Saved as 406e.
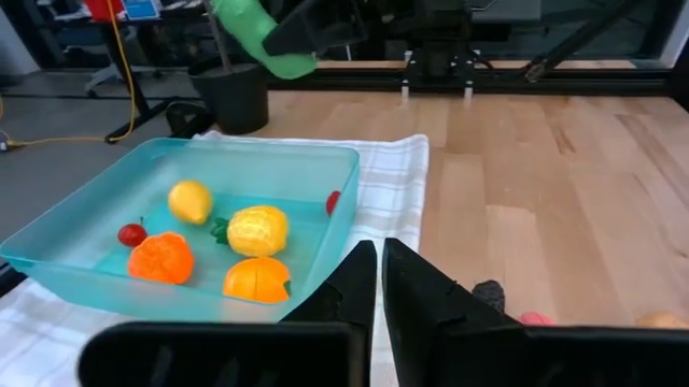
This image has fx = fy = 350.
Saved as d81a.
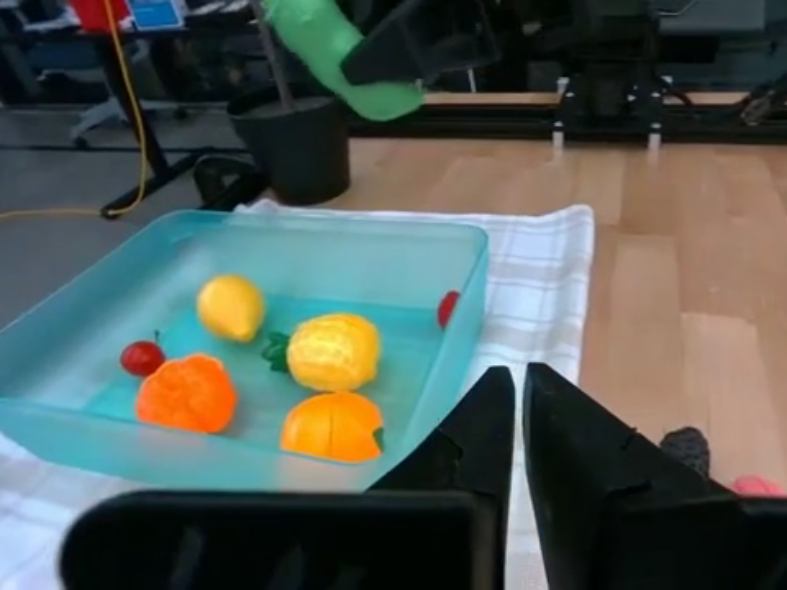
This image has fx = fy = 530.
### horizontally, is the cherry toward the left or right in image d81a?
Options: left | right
left

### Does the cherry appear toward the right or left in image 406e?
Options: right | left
left

